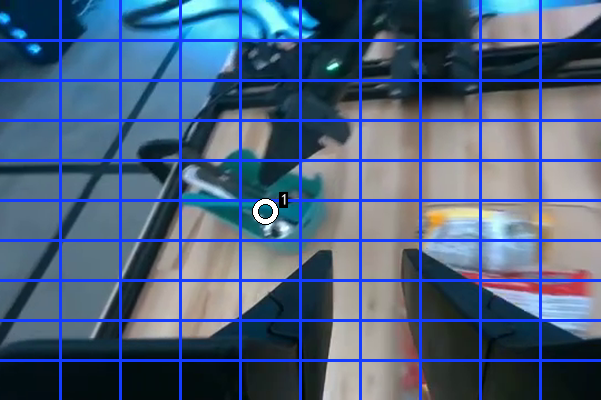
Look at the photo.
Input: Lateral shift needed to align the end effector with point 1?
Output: left: 10.3 centimeters
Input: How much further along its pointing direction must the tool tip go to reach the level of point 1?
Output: 32.1 centimeters
